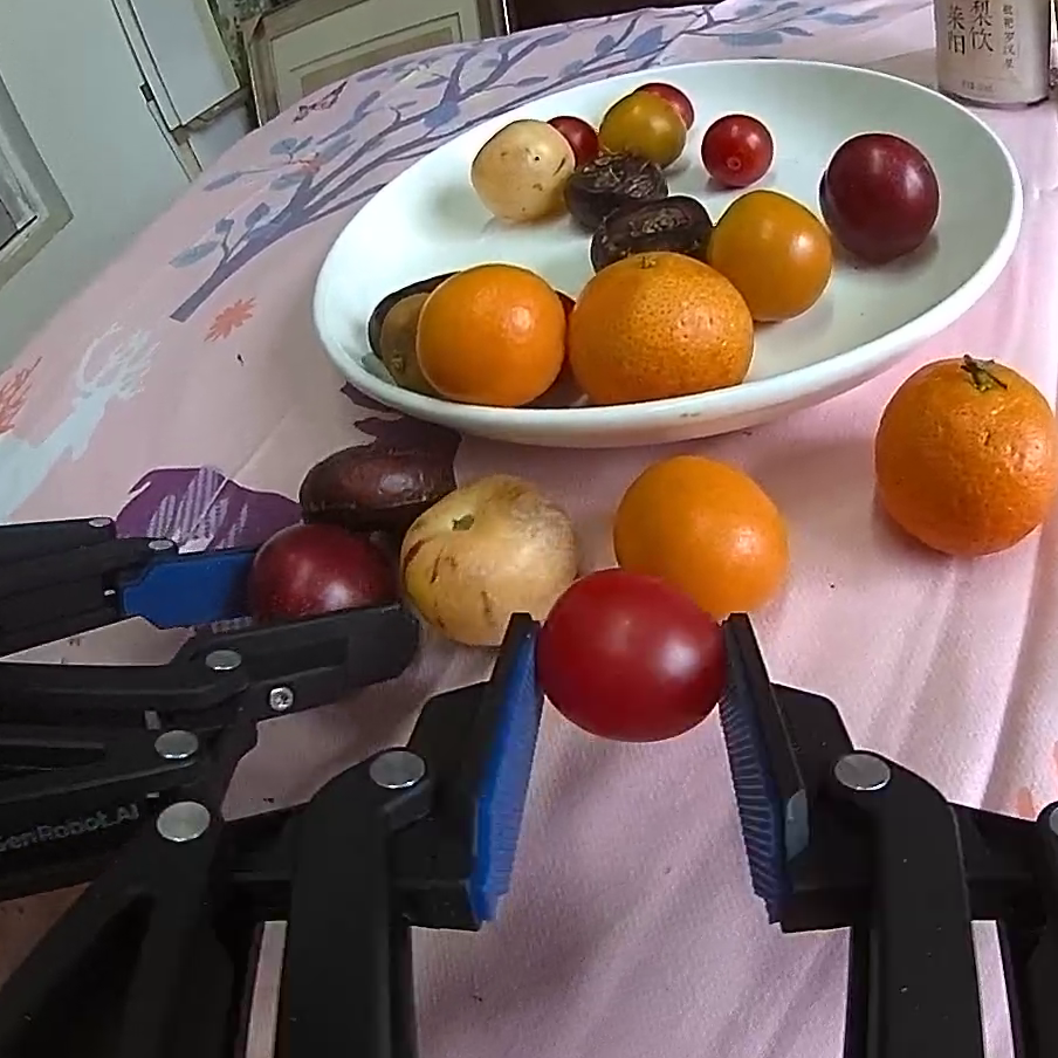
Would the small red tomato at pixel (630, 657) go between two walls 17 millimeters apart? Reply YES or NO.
NO
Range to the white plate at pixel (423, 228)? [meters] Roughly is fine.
0.30 meters
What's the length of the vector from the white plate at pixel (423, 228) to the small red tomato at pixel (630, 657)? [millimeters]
248 millimeters
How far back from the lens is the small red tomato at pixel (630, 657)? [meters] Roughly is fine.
0.11 meters
